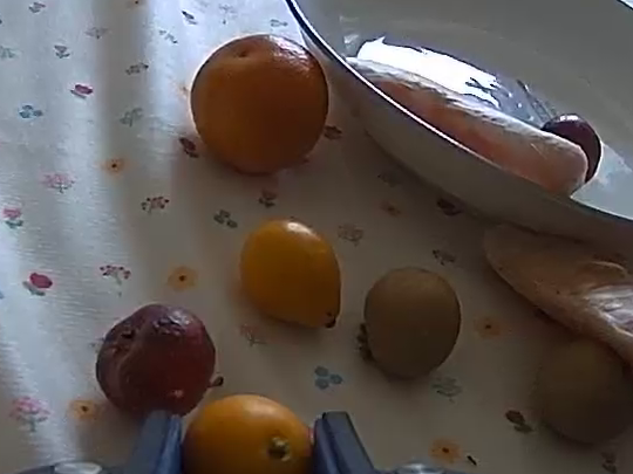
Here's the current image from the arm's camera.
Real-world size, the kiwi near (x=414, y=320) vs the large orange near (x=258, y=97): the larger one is the large orange.
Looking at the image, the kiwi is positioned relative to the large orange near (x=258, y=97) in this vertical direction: down.
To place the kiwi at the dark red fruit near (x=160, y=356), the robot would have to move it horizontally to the left in the image.
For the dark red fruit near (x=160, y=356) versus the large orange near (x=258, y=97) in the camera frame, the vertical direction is down.
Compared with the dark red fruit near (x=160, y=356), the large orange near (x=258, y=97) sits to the right in the photo.
